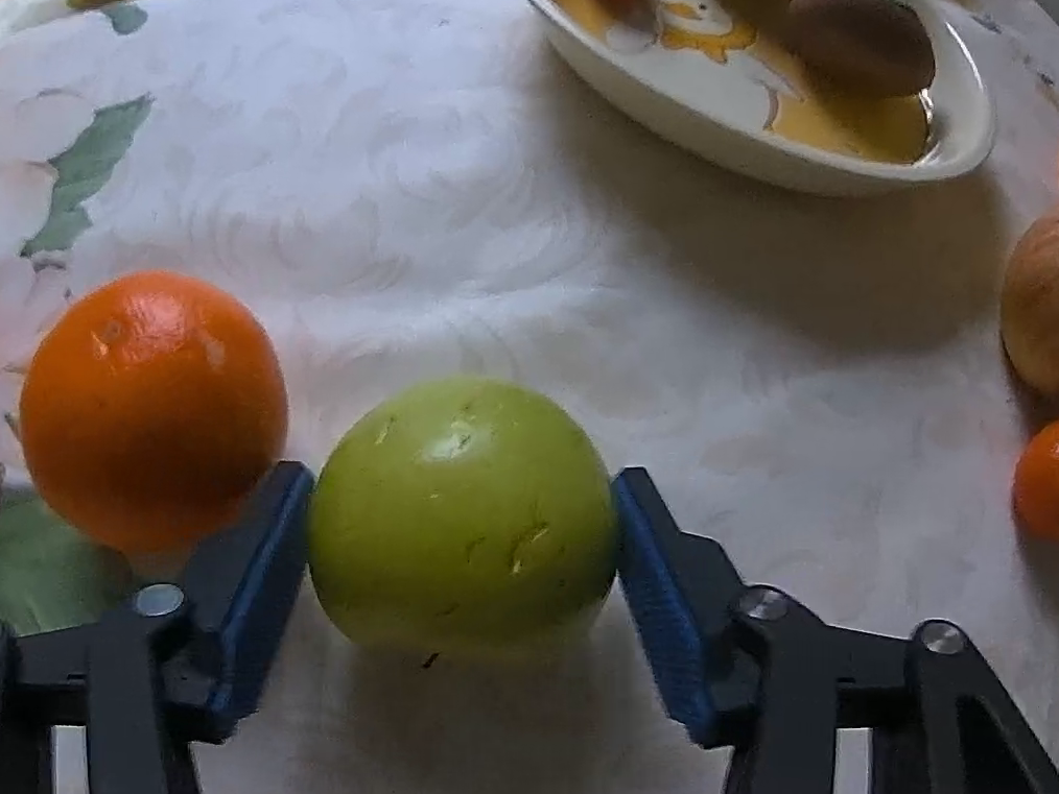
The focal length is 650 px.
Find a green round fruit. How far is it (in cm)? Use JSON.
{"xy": [465, 525], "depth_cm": 8.7}
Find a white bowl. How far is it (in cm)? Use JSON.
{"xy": [679, 96], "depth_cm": 15.2}
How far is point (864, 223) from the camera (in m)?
0.181
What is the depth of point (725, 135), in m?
0.152
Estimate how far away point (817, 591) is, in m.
0.125
